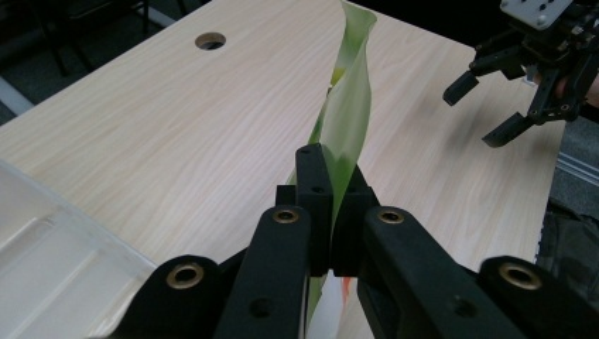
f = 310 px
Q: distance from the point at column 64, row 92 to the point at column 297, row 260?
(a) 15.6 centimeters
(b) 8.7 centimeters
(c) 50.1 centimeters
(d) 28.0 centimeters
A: c
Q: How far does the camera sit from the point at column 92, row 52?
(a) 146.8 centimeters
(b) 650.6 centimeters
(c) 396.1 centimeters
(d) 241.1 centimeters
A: a
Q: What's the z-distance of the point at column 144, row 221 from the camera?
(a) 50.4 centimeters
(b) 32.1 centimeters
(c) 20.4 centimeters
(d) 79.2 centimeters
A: b
